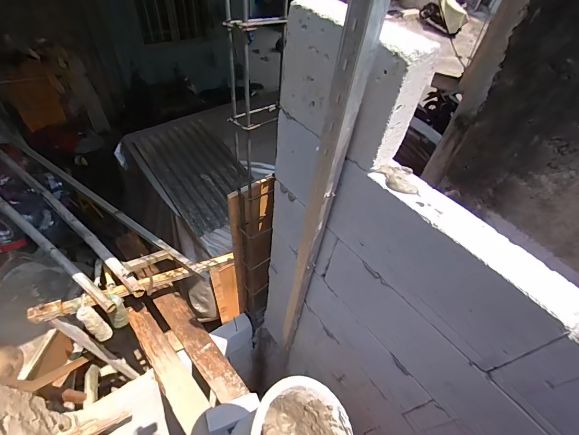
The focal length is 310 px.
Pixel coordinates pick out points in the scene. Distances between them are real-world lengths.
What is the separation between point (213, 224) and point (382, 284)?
5.374ft

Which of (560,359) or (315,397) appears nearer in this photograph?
(560,359)

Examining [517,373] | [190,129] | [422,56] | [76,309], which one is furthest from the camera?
[190,129]

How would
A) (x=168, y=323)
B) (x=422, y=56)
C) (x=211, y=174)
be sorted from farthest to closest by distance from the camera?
1. (x=211, y=174)
2. (x=168, y=323)
3. (x=422, y=56)

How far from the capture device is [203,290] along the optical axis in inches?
100.72

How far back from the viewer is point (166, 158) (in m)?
2.513

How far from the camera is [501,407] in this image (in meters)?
0.532

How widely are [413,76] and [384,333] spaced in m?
0.565

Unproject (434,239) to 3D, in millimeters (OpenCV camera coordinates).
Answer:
(234, 35, 494)

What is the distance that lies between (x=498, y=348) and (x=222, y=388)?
109.4cm

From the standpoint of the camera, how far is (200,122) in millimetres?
2718

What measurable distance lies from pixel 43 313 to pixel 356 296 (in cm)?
121.8

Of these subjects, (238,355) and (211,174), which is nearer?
(238,355)

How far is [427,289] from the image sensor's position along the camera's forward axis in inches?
22.11

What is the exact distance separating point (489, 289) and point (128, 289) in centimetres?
129.2

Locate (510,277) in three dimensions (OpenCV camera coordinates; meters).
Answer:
(0.301, 0.082, 0.419)

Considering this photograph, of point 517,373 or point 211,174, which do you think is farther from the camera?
point 211,174

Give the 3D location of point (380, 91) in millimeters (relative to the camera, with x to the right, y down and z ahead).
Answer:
(130, -181, 441)

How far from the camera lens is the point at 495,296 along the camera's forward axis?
453 mm

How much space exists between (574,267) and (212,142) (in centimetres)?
264.9

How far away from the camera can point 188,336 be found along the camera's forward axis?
1392 millimetres

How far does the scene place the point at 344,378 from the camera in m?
1.036

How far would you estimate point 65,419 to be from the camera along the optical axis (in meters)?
1.127
